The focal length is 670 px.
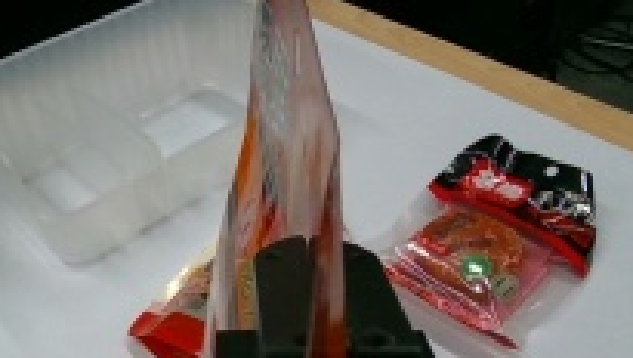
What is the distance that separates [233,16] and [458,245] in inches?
10.46

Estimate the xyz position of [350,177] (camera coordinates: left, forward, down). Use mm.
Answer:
(-24, 499, 0)

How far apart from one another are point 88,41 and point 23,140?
0.295ft

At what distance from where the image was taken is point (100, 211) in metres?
0.415

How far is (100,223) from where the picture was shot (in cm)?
42.1

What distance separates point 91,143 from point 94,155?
1.1cm

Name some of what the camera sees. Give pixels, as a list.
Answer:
- bag [282,137]

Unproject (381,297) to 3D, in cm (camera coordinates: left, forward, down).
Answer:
(-0.9, 9.3, 1.6)

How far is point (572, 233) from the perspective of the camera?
1.390ft

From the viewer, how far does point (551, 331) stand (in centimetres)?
38.2

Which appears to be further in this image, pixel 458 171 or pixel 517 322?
pixel 458 171

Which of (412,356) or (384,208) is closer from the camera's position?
(412,356)

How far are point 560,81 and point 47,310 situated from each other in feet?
5.720

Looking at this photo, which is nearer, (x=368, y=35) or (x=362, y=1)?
(x=368, y=35)

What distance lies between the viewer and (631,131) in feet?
1.850

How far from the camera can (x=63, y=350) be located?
378 mm

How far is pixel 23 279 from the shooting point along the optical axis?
0.424 m

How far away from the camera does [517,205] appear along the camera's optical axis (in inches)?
17.45
